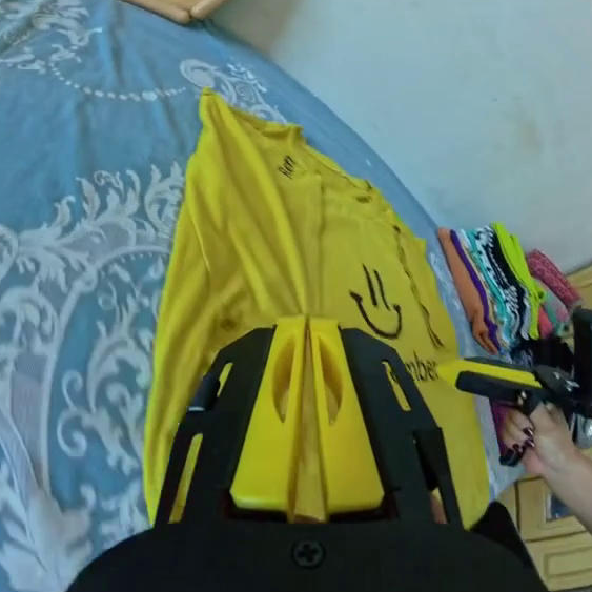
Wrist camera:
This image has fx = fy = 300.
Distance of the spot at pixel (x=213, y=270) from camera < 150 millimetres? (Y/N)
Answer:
N
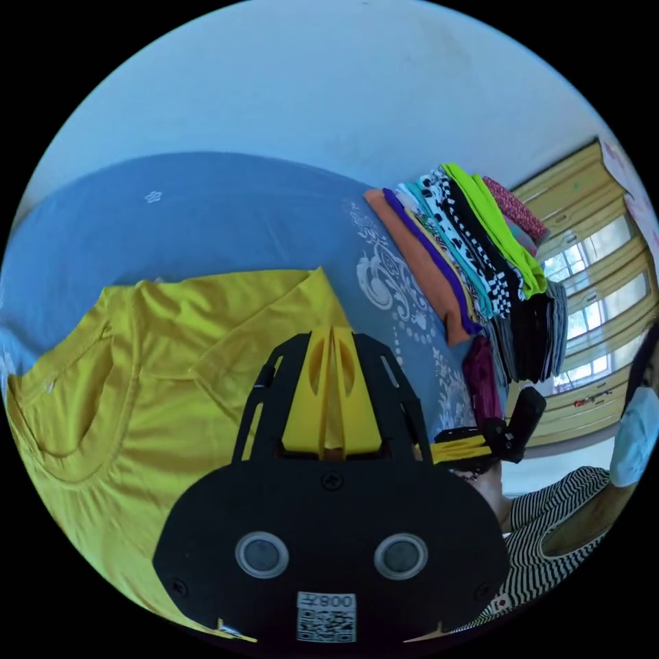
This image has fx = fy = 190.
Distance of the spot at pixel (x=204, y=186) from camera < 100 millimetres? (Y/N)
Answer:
N
